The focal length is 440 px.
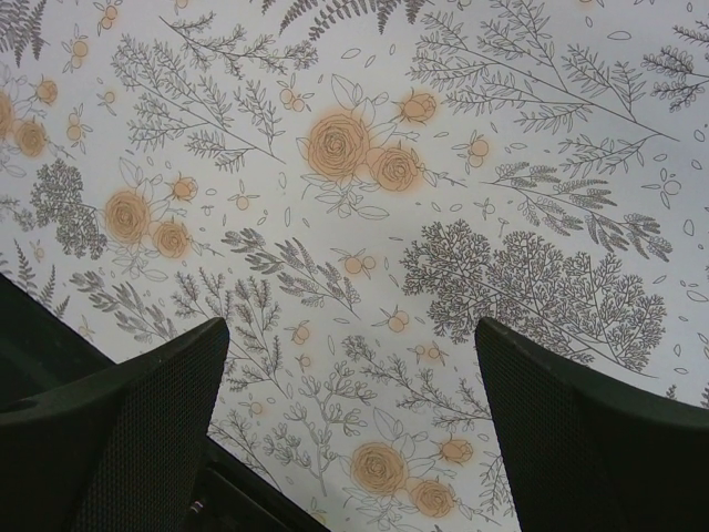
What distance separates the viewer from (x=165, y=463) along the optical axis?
0.100 meters

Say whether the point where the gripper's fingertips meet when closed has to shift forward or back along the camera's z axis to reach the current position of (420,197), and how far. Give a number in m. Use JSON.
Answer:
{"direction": "forward", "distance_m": 0.123}

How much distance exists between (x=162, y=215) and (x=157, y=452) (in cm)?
25.6

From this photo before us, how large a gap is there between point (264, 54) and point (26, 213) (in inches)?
9.33

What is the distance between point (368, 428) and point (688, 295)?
210 millimetres

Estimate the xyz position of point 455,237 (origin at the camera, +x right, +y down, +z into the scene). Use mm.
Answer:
(62, -21, 270)

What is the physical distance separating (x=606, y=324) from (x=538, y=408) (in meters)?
0.188

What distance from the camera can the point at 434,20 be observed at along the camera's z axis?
25.8 cm

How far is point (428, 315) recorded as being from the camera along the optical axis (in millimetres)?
279

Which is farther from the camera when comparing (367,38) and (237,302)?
(237,302)

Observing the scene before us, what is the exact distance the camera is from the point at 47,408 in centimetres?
7.2

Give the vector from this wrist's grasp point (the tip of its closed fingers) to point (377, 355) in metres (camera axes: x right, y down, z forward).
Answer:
(0.016, 0.037, 0.142)

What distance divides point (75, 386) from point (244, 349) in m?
0.230

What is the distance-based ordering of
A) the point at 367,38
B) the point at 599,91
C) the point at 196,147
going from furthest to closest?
the point at 196,147 → the point at 367,38 → the point at 599,91

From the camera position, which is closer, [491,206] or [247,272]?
[491,206]

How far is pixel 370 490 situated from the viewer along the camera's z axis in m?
0.304

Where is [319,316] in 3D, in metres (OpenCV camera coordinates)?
(-0.024, 0.031, 0.298)

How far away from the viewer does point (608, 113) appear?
241mm

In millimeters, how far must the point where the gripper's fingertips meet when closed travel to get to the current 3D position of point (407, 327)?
140

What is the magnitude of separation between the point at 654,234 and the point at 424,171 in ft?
0.442

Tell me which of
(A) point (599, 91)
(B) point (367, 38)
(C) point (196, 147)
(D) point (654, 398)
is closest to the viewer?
(D) point (654, 398)

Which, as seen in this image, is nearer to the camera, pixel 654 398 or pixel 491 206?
pixel 654 398

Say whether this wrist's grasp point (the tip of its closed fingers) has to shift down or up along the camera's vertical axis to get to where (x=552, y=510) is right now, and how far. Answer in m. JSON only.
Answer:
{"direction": "down", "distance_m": 0.032}

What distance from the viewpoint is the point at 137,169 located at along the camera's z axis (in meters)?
0.319

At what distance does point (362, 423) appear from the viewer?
299 millimetres

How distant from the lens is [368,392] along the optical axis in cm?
29.6

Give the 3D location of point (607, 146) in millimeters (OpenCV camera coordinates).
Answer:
(143, -70, 243)
